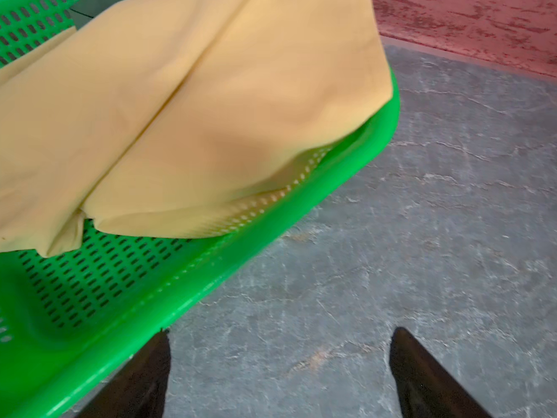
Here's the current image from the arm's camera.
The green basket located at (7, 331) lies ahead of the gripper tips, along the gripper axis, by 7.9 centimeters.
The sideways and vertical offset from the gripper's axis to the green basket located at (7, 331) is 20.3 centimeters left and 9.9 centimeters down.
